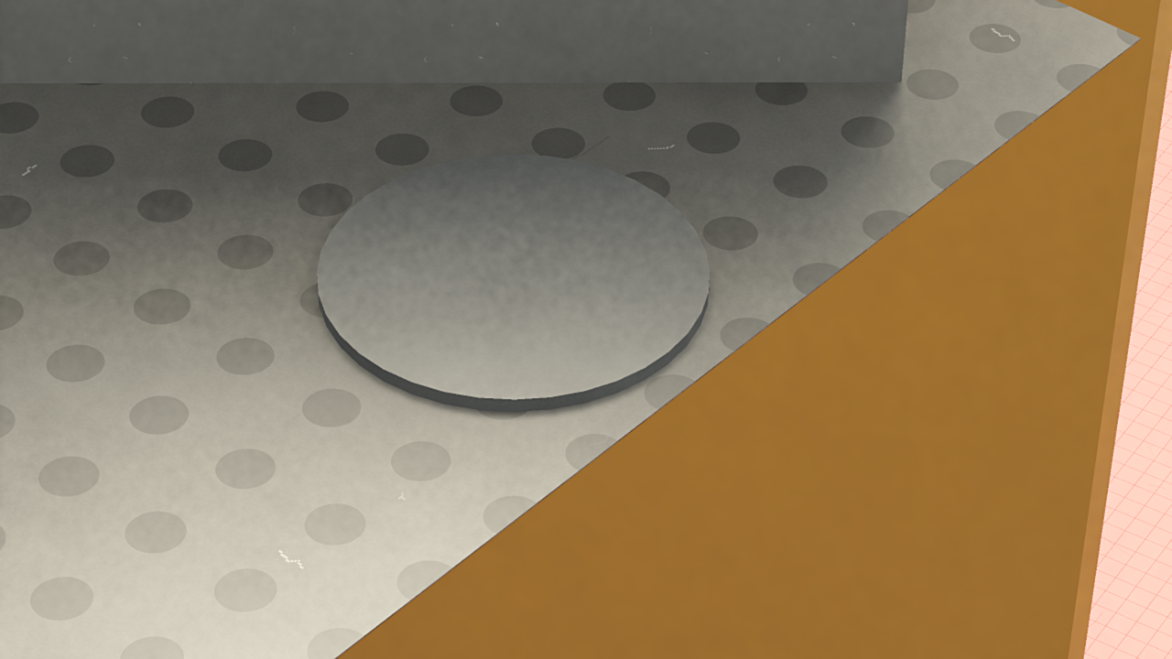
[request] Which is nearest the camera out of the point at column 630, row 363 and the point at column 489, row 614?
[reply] The point at column 630, row 363.
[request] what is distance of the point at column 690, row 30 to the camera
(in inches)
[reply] 37.1 in.
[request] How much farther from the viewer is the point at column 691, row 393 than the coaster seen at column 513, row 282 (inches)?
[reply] 29.7 in.
